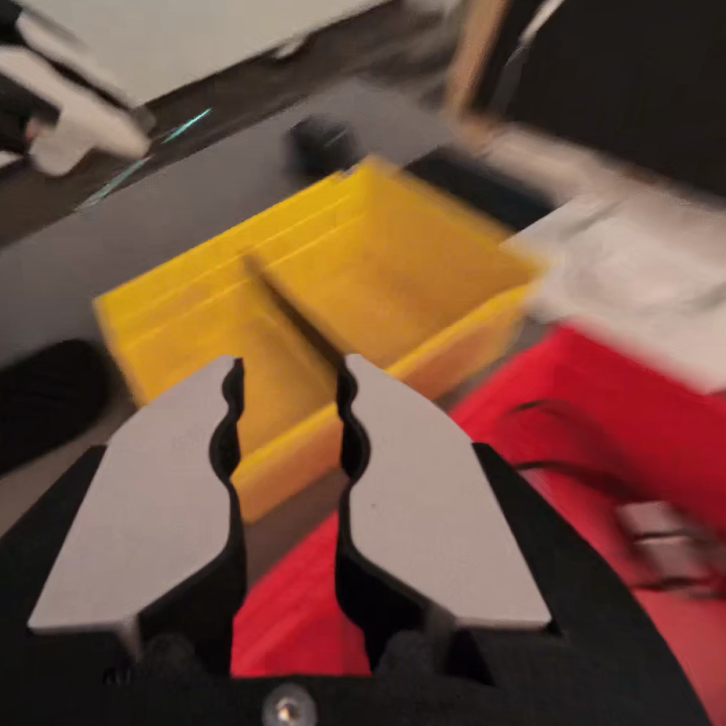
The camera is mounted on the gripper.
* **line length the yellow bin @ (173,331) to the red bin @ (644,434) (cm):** 37.7
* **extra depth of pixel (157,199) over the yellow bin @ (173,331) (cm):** 21.6
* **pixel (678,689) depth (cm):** 6.0
